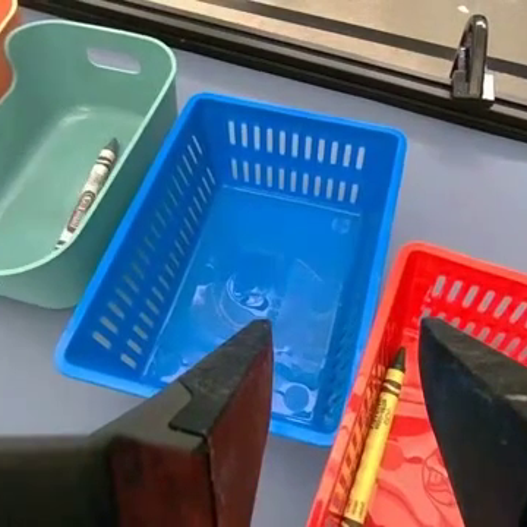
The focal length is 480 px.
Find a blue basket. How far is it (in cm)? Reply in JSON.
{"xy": [251, 240], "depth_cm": 26.5}
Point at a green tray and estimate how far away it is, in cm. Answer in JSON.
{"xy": [91, 94], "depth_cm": 29.7}
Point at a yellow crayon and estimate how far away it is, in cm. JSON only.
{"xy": [363, 482], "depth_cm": 19.8}
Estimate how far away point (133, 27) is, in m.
0.35
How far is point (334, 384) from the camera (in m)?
0.21
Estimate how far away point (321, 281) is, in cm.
25.3
